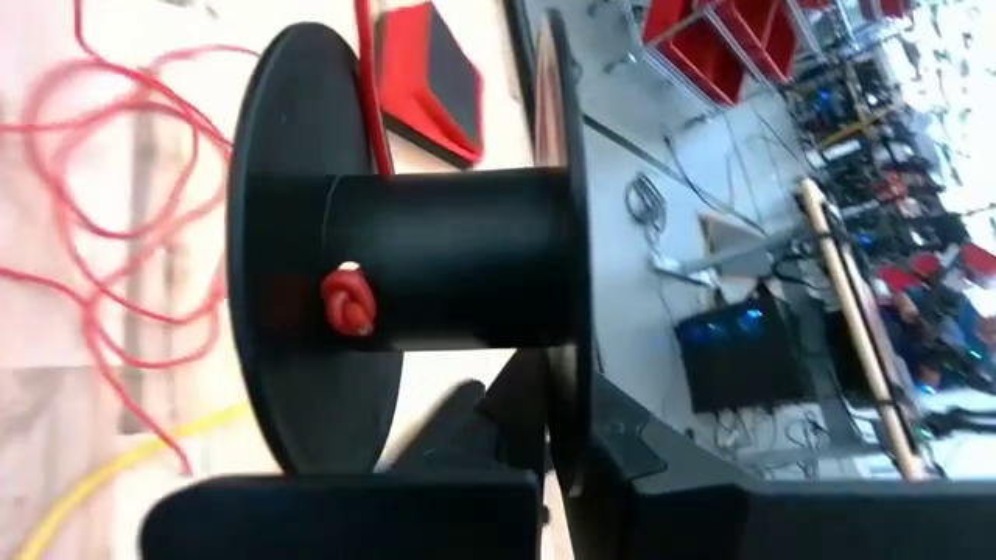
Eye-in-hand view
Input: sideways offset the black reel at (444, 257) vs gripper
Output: From here, 2.1 cm left.
